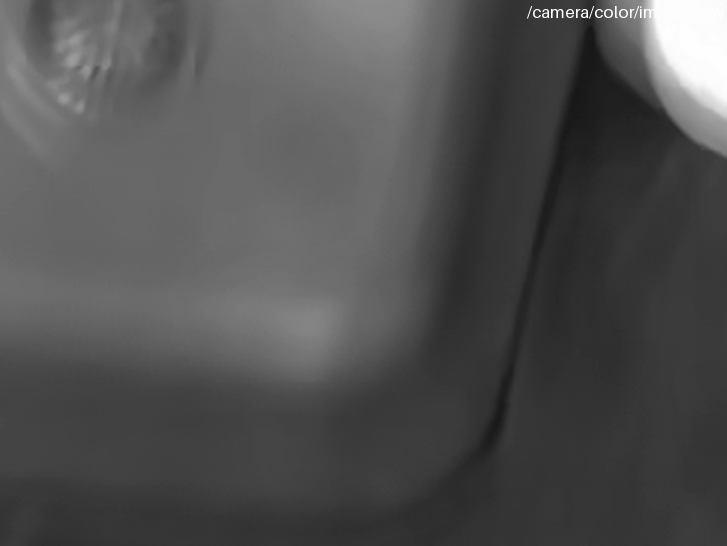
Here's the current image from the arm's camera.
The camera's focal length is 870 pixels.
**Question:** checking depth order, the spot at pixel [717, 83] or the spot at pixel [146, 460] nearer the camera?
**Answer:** The spot at pixel [717, 83].

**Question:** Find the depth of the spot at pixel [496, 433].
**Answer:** 356 mm.

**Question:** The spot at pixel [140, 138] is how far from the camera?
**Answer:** 346 mm.

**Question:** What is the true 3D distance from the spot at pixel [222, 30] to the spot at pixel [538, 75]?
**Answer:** 121 mm.

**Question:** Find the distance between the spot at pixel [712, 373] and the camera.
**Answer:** 348 mm.

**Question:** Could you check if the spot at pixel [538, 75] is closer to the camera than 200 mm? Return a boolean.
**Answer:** False

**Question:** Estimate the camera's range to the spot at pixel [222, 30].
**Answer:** 337 mm.

